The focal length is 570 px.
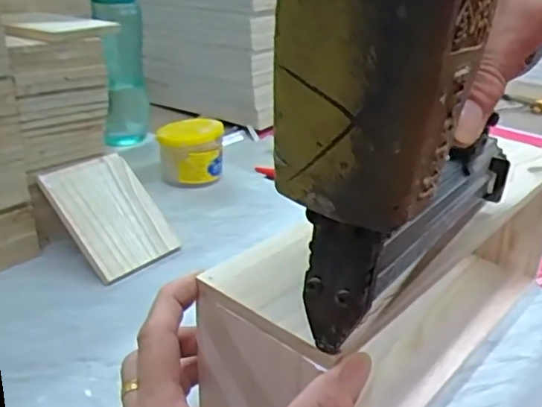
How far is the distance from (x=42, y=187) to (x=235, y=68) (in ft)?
1.544

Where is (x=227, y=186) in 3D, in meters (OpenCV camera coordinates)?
(-0.054, -0.021, 0.702)

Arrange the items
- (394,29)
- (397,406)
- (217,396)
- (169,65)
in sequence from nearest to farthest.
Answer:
(394,29)
(217,396)
(397,406)
(169,65)

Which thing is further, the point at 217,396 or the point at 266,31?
the point at 266,31

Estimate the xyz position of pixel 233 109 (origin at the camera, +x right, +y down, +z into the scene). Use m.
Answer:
(-0.064, -0.159, 0.965)

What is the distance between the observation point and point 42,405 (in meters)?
0.376

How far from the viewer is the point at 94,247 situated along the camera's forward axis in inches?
19.97

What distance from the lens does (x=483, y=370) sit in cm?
42.2

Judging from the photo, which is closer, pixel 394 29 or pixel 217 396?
pixel 394 29

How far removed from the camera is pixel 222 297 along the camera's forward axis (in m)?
0.282

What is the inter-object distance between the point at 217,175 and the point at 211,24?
345 millimetres

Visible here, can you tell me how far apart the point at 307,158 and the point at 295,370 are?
113mm

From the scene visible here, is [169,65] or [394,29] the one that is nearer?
[394,29]

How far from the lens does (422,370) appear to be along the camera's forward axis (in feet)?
1.328

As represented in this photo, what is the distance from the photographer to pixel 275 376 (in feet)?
0.902

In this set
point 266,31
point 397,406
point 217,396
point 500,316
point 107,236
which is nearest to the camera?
point 217,396

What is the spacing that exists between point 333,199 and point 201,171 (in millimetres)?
501

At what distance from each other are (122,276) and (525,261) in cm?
36.4

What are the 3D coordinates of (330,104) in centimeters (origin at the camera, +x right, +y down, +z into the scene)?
(1.9, -3.1, 18.2)

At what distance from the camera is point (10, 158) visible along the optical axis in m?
0.497

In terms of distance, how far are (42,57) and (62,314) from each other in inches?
8.65

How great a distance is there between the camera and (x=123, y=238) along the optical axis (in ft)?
1.741

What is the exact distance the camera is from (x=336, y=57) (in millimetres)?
175
